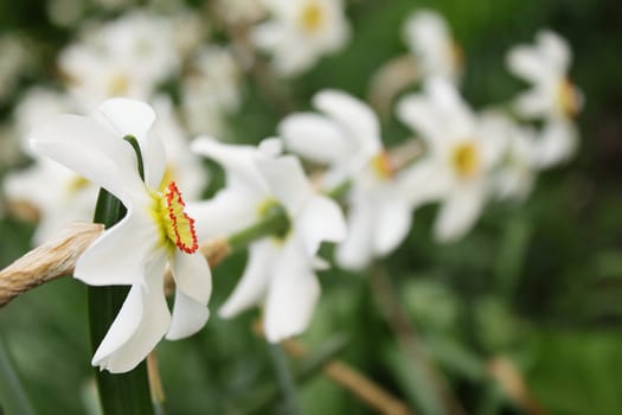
* **the yellow flower center at (174, 219) depth:** 9 inches
* **distance from camera to the spot at pixel (128, 251):** 9 inches
* **distance camera to the white petal at (89, 153):** 9 inches
